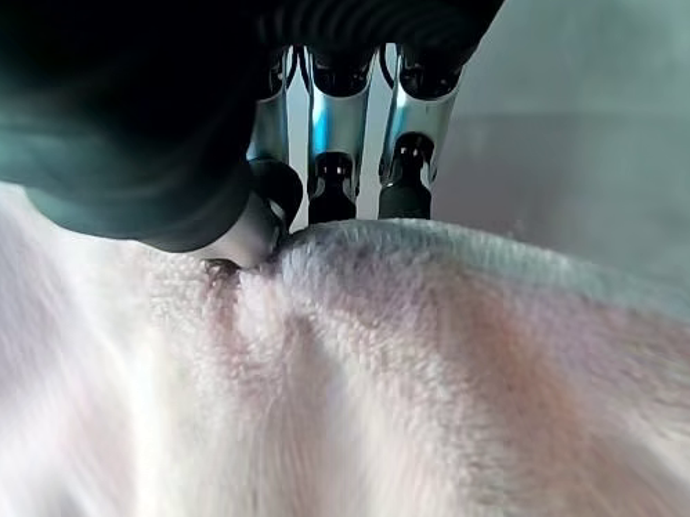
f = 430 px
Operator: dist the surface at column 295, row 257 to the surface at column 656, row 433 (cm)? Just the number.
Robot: 10.1
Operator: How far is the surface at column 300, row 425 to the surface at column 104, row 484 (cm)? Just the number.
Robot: 6.6
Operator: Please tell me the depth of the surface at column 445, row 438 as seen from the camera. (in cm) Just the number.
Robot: 11.0
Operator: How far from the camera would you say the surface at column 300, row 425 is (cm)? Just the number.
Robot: 11.0
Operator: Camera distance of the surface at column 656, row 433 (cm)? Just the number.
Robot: 11.6
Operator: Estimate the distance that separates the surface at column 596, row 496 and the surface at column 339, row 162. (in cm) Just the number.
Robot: 10.8
